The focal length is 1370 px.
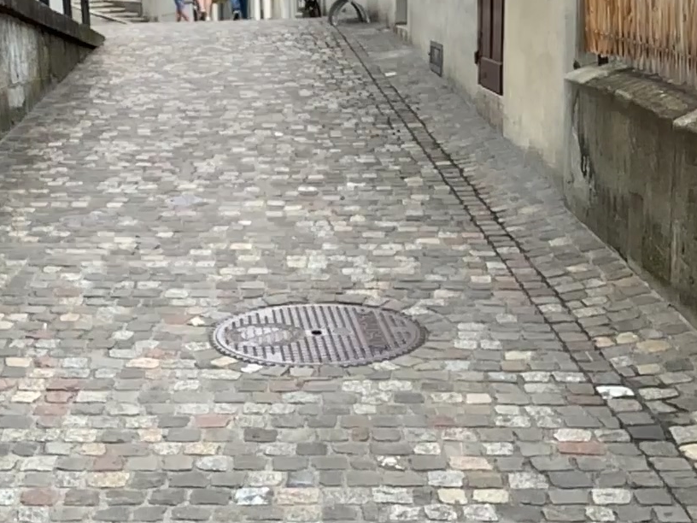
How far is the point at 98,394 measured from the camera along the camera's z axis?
4.01 metres

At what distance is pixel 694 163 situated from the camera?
4491 millimetres

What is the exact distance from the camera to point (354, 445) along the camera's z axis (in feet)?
12.0

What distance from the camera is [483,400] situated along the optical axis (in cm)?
400

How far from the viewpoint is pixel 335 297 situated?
500 cm

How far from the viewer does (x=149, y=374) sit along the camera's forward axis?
4.17 meters

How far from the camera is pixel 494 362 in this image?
4.33 m
